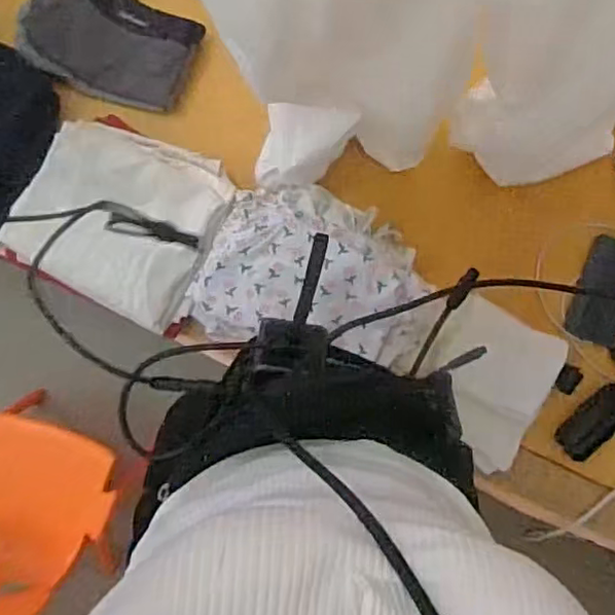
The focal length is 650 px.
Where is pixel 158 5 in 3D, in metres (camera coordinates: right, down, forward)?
(-0.209, -0.427, 0.920)

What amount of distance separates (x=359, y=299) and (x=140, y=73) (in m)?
0.455

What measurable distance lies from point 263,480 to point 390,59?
1.290 ft

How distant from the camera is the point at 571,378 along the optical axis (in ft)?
2.738

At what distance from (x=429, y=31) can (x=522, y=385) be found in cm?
49.1

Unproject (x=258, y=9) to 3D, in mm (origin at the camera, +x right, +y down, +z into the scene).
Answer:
(-35, -215, 463)

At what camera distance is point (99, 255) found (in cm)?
83.6

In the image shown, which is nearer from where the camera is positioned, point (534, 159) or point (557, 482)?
point (534, 159)

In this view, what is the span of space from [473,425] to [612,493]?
0.665 feet

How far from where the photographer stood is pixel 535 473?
0.837m

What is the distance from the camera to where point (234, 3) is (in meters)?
0.460

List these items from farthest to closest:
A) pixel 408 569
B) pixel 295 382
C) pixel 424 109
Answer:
pixel 424 109
pixel 295 382
pixel 408 569

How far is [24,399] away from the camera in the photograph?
4.421ft

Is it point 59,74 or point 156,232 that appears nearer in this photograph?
point 156,232

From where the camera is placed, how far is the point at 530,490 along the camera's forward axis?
0.835 meters

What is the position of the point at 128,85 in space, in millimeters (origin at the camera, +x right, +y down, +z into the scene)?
(-247, -309, 919)

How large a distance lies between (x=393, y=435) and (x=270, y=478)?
0.134m

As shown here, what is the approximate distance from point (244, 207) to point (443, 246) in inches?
11.22

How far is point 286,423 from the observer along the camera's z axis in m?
0.493

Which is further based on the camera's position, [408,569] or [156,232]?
[156,232]

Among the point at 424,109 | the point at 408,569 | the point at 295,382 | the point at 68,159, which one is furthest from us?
the point at 68,159

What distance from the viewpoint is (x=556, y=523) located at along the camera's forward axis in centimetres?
83.0

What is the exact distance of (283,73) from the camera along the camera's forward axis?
0.556 meters
